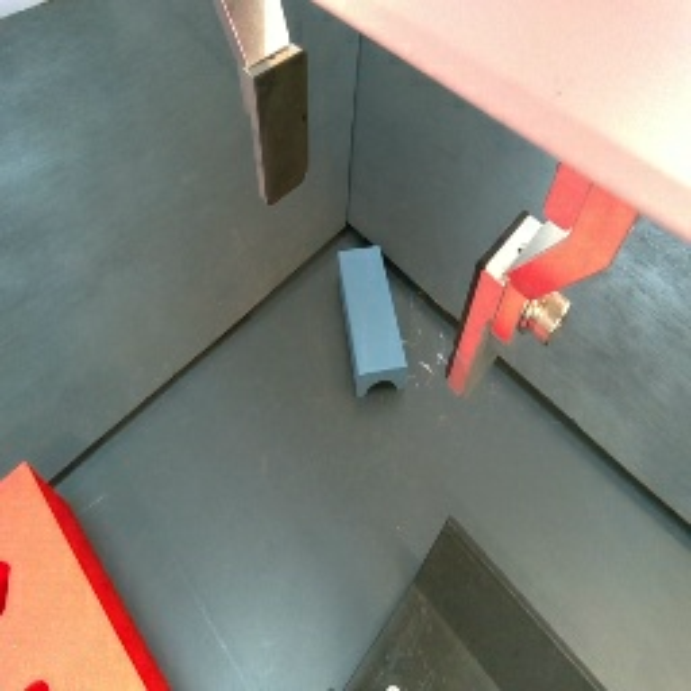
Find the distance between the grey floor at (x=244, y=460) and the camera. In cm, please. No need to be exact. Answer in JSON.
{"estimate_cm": 31}
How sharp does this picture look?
Slightly soft and low-resolution.
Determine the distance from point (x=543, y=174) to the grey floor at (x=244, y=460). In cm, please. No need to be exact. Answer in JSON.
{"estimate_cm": 28}
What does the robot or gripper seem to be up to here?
It appears to be reaching toward a blue block in the corner, perhaps to pick it up.
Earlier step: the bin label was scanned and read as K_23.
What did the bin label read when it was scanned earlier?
The bin label read K_23.
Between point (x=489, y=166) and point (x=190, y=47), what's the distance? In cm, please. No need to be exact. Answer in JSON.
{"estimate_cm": 25}
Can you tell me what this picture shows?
A gripper's fingers hang over a dark grey surface with walls meeting in a corner, where a blue block with a curved notch lies, with a red-orange object at the lower left and a dark recessed or angular shape at the bottom.
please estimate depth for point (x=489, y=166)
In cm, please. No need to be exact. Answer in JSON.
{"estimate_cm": 34}
